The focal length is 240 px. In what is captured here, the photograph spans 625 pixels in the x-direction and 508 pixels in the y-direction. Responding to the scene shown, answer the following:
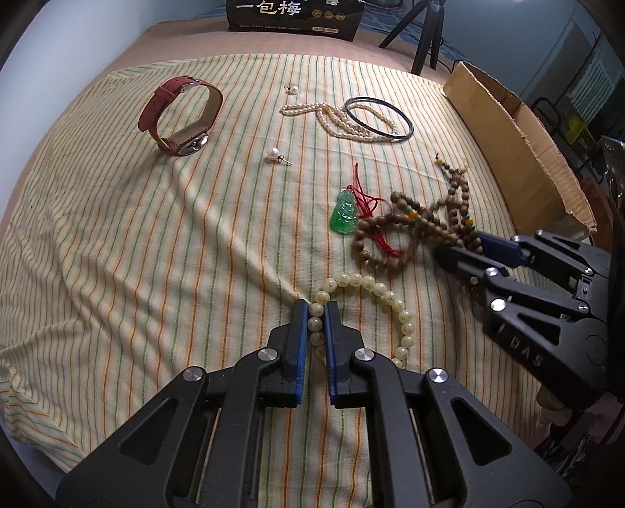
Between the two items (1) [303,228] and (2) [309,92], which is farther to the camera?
(2) [309,92]

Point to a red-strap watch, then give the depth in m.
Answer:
(182,115), 0.163 m

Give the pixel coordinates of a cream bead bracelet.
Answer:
[385, 297]

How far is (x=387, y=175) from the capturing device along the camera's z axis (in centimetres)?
16.6

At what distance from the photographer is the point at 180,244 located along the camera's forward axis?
0.124 m

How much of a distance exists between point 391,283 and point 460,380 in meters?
0.082

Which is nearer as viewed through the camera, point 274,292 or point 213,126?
point 274,292

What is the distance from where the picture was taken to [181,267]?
0.120m

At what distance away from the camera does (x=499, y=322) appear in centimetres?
7.7

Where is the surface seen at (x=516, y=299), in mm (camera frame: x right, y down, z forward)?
(101, 26, 86)

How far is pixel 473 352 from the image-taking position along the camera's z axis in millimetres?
123

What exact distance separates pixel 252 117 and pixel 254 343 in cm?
16.7

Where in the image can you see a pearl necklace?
(332, 115)

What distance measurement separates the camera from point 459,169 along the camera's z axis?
189mm

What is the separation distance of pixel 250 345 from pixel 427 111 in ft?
0.957

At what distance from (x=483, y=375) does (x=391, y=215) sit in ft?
0.432

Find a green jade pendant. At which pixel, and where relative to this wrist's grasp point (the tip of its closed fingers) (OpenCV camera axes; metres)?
(345, 214), offset (0.020, -0.055, 0.015)

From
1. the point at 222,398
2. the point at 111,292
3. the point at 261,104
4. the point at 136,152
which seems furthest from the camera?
the point at 261,104

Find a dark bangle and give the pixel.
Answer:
[379,119]

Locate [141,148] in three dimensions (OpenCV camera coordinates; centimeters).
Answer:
(-13.7, -7.8, 14.4)

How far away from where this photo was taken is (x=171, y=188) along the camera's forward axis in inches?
5.36

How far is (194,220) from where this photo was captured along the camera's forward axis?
0.429ft
